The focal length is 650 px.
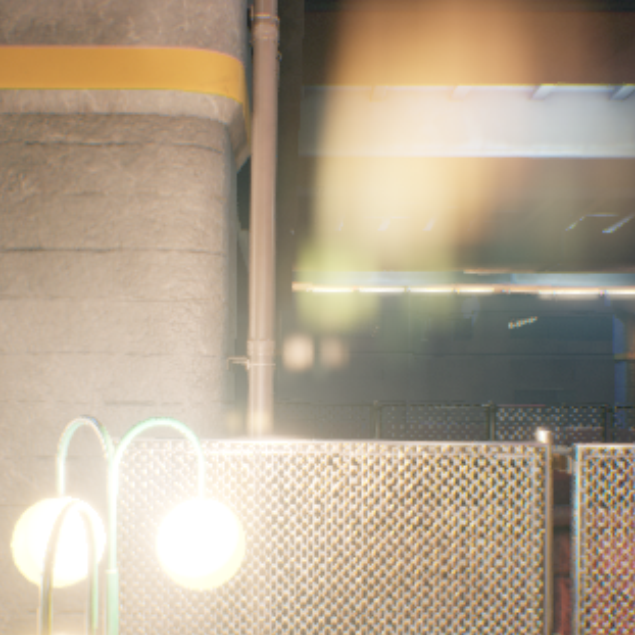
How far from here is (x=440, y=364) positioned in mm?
49606

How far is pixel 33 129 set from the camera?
507 cm

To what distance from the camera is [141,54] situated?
16.8 ft

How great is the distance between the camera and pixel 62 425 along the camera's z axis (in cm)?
479

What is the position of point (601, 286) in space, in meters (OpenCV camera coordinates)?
(13.28, -1.16, 32.22)

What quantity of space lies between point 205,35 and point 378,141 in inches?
408

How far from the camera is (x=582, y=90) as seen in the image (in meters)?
15.5

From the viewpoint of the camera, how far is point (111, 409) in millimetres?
4822

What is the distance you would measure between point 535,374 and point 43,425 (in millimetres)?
46778

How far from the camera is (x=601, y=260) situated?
87.7 feet

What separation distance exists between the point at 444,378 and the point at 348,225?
25635 mm

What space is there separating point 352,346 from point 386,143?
32427mm

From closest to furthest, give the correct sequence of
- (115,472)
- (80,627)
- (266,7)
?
(115,472) < (80,627) < (266,7)

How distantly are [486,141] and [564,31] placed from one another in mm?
5009

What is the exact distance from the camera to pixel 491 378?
47.2 m

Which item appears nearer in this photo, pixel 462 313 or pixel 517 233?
pixel 517 233

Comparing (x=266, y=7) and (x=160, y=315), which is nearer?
(x=160, y=315)

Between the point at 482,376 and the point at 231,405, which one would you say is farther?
the point at 482,376

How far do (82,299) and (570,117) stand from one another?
13.5m

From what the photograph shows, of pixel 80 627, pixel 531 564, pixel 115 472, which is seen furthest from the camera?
pixel 80 627

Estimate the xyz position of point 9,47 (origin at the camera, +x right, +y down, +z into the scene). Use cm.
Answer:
(-235, -200, 508)

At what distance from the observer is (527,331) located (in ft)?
159

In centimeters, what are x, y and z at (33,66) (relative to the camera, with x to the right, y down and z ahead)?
(-217, -186, 507)
